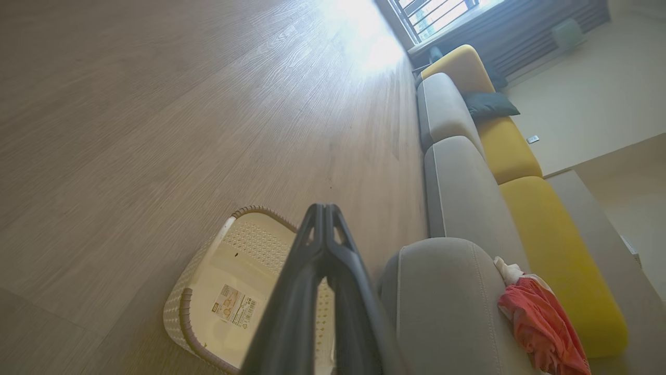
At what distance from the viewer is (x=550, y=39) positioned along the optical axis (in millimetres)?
2995

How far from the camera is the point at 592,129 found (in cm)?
211.3

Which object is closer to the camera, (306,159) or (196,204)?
(196,204)

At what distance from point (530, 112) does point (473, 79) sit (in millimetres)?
716

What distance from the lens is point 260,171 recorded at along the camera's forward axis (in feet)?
2.208

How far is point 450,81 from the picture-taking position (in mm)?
2466

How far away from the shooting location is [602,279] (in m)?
1.225

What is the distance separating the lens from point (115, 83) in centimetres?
48.5

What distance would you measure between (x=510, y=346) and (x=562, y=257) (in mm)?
1221

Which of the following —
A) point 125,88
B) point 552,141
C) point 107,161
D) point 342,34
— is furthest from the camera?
point 552,141

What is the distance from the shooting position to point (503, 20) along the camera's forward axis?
300.8cm

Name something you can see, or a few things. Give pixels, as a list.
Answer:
- barred window (432, 13)

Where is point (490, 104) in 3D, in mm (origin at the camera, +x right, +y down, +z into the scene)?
(1561, -733, 2436)

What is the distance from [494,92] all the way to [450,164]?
1695mm

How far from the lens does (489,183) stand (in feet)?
4.756

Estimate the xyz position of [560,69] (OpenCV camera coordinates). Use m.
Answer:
(2.681, -1.283, 2.836)

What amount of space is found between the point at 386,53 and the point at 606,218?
7.098 ft

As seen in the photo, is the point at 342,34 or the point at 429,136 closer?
the point at 342,34
